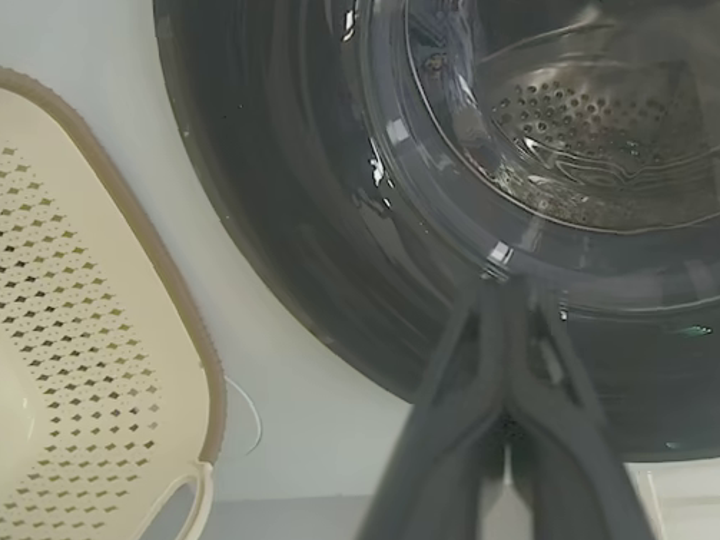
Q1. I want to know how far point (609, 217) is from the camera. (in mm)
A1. Its depth is about 414 millimeters.

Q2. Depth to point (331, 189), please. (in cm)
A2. It's roughly 42.1 centimeters from the lens.

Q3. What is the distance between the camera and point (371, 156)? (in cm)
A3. Maybe 42.0 centimeters.

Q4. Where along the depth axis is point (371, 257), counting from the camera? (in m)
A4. 0.436 meters, roughly.

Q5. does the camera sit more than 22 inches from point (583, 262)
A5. Nope.

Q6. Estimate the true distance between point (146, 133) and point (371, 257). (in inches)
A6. Roughly 6.5 inches.

